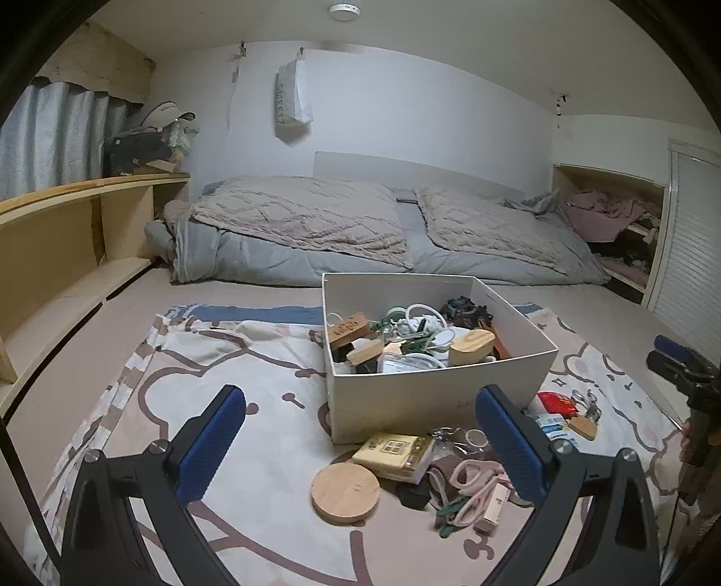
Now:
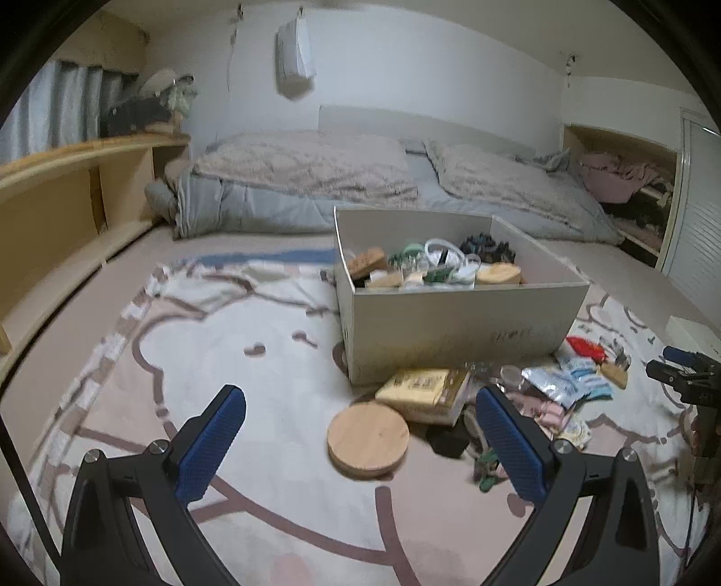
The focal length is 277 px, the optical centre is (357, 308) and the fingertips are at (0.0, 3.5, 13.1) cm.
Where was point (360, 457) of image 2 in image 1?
[338, 506]
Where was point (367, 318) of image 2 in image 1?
[346, 394]
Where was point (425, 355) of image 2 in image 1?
[399, 420]
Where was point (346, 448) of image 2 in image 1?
[326, 499]
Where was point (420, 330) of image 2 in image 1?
[392, 403]
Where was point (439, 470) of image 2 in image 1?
[405, 519]
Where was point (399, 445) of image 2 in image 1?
[371, 498]
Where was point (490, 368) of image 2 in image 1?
[456, 432]
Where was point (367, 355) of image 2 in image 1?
[346, 422]
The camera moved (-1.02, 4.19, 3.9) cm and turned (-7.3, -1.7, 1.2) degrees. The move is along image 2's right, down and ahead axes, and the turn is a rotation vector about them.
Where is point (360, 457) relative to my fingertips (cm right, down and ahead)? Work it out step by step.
Same point in image 1: (338, 506)
Lens distortion: too large to triangulate
Estimated depth ~ 18.9 cm
Right of the camera ~ 0.2 cm
Down from the camera ~ 11.3 cm
From the fingertips = (right, down, depth) - fingertips = (0.2, 11.3, 18.9) - (0.0, 3.5, 13.1) = (0.2, 7.8, 5.8) cm
Between the fingers? no
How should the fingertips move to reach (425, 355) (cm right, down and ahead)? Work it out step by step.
Same point in image 1: (399, 420)
Lens distortion: too large to triangulate
Estimated depth ~ 26.7 cm
Right of the camera ~ 6.7 cm
Down from the camera ~ 4.6 cm
From the fingertips = (right, down, depth) - fingertips = (6.7, 4.6, 26.7) - (0.0, 3.5, 13.1) = (6.7, 1.1, 13.6) cm
Between the fingers? no
